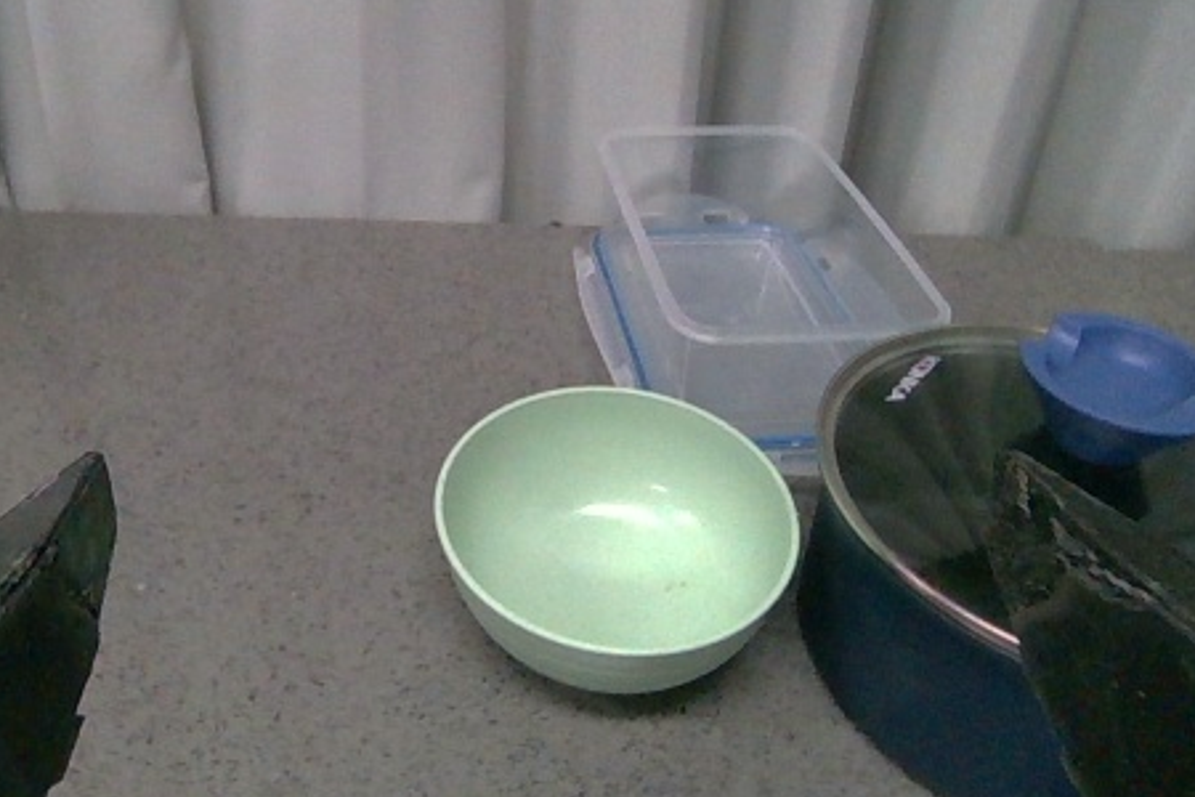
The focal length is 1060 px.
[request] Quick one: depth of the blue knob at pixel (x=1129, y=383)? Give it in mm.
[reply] 333
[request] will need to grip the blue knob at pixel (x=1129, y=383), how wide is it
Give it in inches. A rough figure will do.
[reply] 2
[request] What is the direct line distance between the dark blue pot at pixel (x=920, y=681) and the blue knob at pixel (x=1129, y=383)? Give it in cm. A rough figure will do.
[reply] 12
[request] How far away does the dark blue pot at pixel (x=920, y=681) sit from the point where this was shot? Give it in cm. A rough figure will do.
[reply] 34
